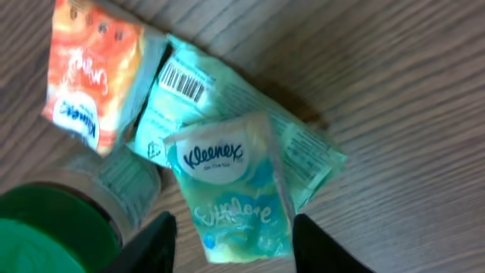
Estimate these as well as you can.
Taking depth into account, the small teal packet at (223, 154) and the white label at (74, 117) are 9 cm apart.
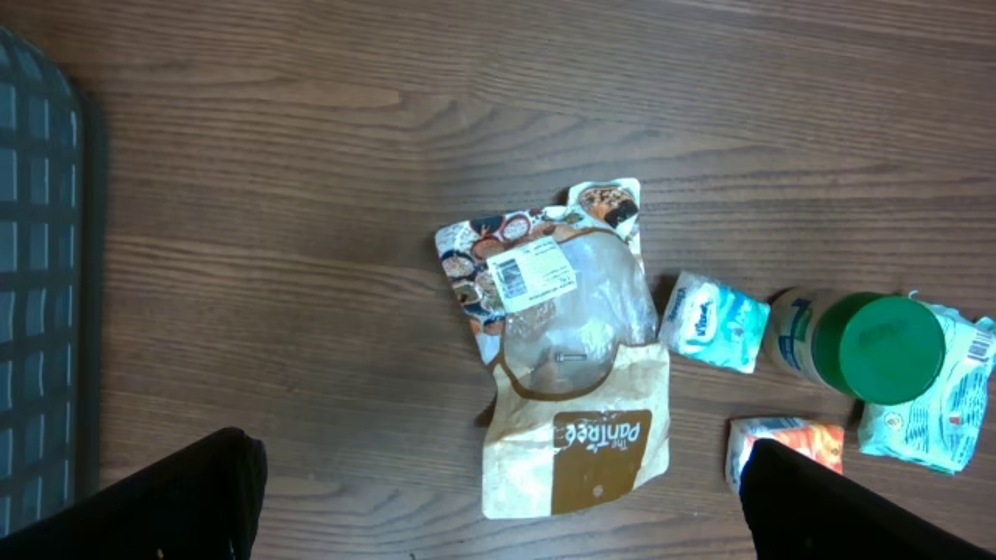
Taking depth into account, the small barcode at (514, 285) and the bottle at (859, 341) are 21 cm apart.
